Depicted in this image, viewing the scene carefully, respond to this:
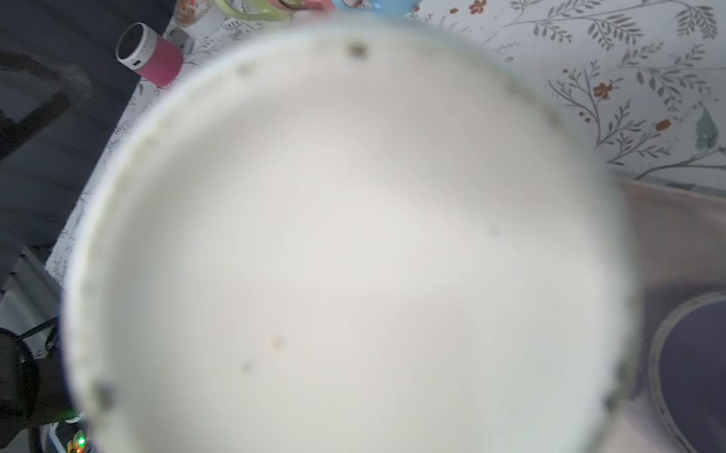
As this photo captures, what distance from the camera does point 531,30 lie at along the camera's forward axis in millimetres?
285

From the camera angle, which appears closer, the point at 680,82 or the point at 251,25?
the point at 680,82

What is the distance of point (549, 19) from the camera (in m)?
0.28

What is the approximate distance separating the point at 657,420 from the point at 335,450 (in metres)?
0.15

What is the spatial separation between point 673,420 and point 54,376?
512 millimetres

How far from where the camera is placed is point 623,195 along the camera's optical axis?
0.743 ft

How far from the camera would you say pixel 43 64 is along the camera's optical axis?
19.9 centimetres

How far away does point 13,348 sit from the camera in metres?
0.35

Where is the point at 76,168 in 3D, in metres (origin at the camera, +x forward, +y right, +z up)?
(0.588, -0.486, 0.094)

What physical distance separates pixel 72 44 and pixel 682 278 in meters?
0.79

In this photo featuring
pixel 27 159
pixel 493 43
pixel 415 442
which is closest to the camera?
pixel 415 442

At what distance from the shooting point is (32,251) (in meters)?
0.57

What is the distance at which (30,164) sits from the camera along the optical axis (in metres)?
0.54

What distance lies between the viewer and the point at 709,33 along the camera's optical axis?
227 millimetres

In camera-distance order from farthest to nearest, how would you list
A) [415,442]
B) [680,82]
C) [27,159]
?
[27,159] > [680,82] > [415,442]

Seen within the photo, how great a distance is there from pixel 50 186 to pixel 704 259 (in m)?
0.82

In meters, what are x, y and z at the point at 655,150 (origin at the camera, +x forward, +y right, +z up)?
(0.227, 0.211, 0.052)

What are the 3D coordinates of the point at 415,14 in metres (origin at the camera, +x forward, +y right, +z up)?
(0.344, 0.057, 0.214)

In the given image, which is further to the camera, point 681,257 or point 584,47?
point 584,47

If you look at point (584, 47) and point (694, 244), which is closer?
point (694, 244)

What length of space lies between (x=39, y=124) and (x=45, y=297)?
1.395 feet

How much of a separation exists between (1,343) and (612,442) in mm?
515

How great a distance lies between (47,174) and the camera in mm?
563
